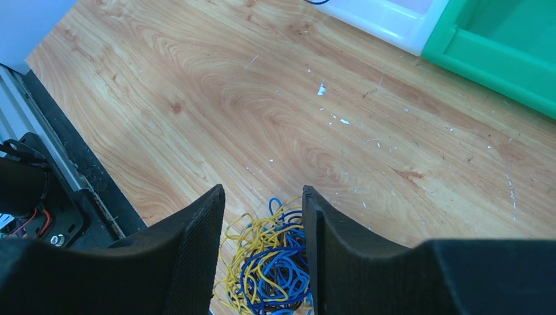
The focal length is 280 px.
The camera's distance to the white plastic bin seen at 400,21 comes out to 9.2 inches.
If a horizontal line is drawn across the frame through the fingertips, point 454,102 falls above it.
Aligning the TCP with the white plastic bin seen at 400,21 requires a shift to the right.
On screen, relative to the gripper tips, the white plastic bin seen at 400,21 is higher.
